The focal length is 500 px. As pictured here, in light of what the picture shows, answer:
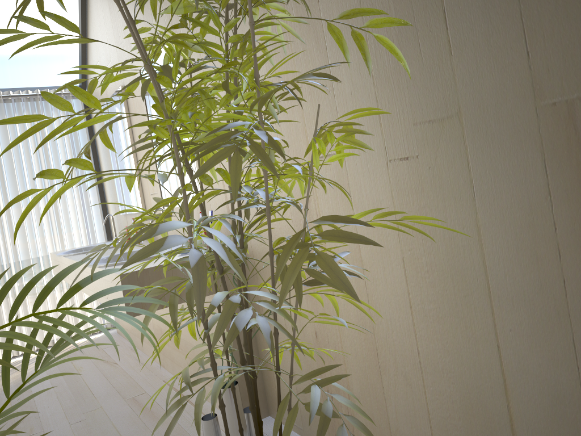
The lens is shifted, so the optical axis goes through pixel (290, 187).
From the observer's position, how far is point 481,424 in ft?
4.04

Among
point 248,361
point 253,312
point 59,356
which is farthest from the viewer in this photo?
point 253,312

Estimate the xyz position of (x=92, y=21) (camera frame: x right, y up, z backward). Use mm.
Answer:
(-1537, 1290, -3892)

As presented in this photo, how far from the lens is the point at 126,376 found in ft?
10.2

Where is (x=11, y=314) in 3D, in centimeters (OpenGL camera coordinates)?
(-44, -20, -79)

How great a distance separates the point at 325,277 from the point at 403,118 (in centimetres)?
56

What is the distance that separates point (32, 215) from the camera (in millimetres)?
4021

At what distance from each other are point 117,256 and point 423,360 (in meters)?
1.89

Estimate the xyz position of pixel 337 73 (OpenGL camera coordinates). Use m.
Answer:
(0.14, 0.34, -1.49)

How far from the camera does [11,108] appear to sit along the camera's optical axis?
400cm

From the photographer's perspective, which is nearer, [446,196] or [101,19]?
[446,196]

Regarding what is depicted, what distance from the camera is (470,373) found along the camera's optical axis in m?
1.24

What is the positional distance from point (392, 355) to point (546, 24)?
3.20ft

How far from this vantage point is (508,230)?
1087mm

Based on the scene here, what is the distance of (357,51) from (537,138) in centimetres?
58

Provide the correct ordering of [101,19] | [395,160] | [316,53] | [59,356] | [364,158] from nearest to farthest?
[59,356]
[395,160]
[364,158]
[316,53]
[101,19]

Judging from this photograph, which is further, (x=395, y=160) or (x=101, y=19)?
(x=101, y=19)

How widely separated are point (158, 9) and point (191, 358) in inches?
72.8

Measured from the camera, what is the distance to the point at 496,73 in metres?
1.05

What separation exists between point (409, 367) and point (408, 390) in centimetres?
8

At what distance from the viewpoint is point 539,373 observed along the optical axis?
108 centimetres

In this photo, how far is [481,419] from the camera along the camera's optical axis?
1228mm

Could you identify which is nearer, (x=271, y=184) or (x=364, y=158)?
(x=271, y=184)
